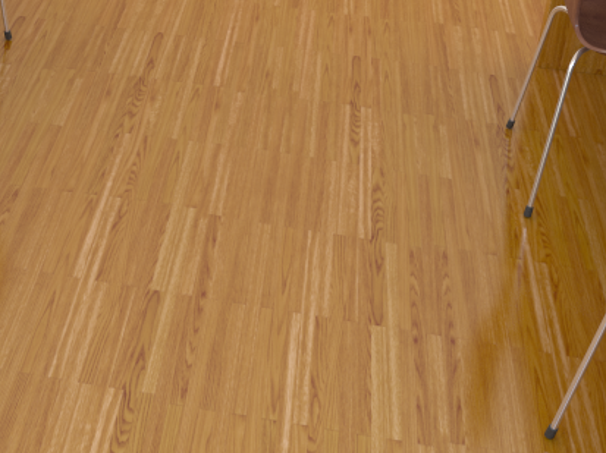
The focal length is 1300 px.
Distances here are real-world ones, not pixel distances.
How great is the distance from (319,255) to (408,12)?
1324mm

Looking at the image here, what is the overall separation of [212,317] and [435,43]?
4.69 ft

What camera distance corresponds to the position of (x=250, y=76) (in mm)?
3251

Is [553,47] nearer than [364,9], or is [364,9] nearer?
[553,47]

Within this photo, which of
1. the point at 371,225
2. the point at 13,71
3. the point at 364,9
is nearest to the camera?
the point at 371,225

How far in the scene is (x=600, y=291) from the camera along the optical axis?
8.56 feet

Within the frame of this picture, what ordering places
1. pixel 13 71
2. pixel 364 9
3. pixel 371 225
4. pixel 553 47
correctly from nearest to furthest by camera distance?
1. pixel 371 225
2. pixel 13 71
3. pixel 553 47
4. pixel 364 9

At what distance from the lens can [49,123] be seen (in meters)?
2.94

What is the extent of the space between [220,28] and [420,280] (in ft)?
3.93

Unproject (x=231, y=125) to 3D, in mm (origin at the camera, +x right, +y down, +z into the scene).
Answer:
(-167, -236, 3027)

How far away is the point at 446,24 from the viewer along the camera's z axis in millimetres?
3674

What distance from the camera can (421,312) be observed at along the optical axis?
2.48 meters

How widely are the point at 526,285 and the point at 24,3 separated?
1644 millimetres

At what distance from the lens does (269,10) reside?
361 cm

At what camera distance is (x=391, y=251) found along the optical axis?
265cm

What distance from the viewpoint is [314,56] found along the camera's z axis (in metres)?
3.39

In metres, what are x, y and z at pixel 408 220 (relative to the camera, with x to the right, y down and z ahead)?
(0.22, -0.01, 2.76)

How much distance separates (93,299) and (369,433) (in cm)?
58

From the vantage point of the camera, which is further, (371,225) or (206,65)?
(206,65)

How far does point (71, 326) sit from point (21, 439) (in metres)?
0.30

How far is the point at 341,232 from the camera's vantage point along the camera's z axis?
8.82ft

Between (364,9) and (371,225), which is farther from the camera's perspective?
(364,9)

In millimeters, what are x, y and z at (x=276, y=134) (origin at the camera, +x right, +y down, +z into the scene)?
(-61, -215, 3015)
